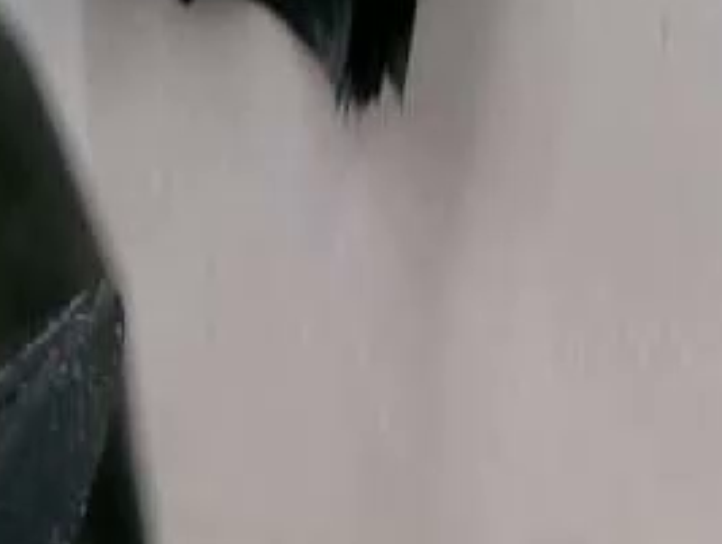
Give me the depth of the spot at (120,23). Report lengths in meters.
0.549

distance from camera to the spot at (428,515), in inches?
20.3

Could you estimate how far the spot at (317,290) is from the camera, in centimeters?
52.0

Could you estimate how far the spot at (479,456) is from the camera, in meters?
0.487

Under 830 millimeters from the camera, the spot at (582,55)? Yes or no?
yes

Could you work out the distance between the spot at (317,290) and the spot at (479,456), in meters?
0.119

